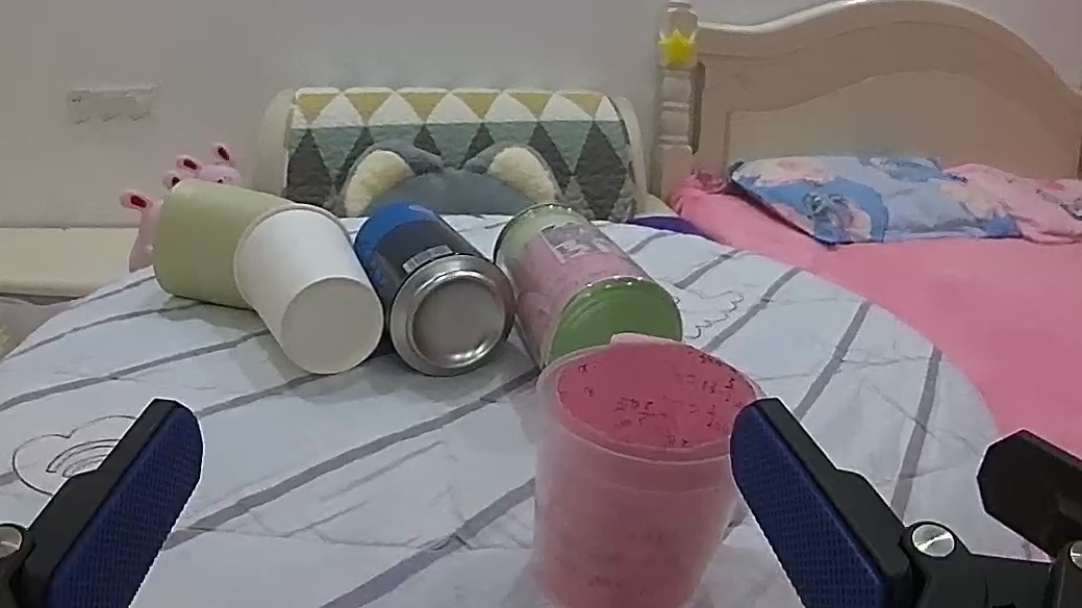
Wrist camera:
(1) Find the depth of the headboard seen at [895, 71]. Give it in centimeters.
Solution: 132.8 cm
(2) Does a 13 cm opening suffice to grasp the white paper cup seen at [299, 273] across its width?
Solution: yes
(3) Compute the norm of the vector from the cushion seen at [837, 198] to the blue can seen at [450, 306]. Give it in centimeters.
Solution: 105.4 cm
(4) Pick the farther one: the cushion seen at [837, 198] or the blue can.
Solution: the cushion
